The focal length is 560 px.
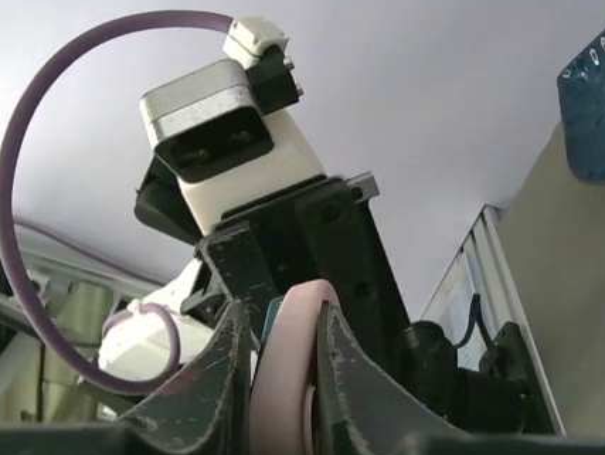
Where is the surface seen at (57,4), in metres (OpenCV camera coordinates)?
(-0.274, -0.248, 0.622)

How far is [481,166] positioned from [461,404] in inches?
13.32

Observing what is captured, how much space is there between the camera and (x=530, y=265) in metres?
0.57

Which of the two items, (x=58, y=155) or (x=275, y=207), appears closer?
(x=275, y=207)

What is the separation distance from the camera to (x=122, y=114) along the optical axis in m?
0.69

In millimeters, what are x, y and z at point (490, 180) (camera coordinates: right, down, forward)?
(239, -59, 704)

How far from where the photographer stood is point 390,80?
2.117 feet

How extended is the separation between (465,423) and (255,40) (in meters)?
0.38

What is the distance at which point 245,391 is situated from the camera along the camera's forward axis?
87mm

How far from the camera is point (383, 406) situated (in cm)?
8.1

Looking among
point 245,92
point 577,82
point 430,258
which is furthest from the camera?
point 430,258

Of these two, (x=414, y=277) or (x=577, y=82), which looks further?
(x=414, y=277)

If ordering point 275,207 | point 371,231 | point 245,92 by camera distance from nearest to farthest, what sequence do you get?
point 245,92
point 275,207
point 371,231

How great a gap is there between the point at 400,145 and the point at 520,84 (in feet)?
0.50

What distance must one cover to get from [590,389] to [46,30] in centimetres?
66.1

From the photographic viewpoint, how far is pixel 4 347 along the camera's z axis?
4298mm

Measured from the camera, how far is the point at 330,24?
0.62 m

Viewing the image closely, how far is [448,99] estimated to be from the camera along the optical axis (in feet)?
2.13

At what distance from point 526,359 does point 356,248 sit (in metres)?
0.37

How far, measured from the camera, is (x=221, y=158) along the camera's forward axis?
227 mm

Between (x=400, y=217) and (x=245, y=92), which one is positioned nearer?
(x=245, y=92)

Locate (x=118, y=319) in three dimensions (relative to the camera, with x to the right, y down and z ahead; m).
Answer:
(-0.171, 0.086, 0.514)

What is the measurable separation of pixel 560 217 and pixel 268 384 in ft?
1.66
